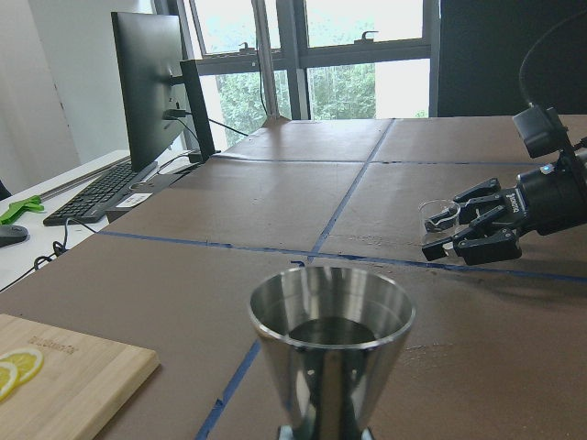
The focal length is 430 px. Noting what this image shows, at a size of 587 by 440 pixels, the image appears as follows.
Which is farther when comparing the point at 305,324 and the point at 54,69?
the point at 54,69

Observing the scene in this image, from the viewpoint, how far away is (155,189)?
1020mm

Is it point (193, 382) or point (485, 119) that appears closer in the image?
point (193, 382)

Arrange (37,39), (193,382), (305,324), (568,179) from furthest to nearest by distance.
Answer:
(37,39) → (568,179) → (193,382) → (305,324)

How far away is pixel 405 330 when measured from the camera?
176 millimetres

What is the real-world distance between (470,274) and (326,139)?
693 millimetres

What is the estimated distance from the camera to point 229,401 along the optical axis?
0.384 metres

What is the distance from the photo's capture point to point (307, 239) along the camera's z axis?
64.5 centimetres

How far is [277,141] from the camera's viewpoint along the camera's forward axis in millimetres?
1170

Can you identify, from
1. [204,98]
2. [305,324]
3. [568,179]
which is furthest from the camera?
[204,98]

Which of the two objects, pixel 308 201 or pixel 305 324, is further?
pixel 308 201

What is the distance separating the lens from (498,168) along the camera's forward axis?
825 mm

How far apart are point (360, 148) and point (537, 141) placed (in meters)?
0.618

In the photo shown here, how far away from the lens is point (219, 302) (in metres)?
0.522

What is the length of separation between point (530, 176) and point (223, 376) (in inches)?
15.35

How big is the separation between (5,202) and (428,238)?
4.088ft

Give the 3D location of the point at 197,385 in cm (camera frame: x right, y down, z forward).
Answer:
(-9.2, 15.5, 40.5)

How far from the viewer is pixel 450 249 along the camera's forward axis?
504 mm

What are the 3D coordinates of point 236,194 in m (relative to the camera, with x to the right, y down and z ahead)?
(-0.115, -0.055, 0.845)

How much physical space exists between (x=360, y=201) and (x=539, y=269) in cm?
31.4

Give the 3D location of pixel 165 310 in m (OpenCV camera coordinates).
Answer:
(-0.157, 0.107, 0.520)

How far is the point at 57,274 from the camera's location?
2.059ft

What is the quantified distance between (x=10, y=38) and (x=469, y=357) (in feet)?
7.945
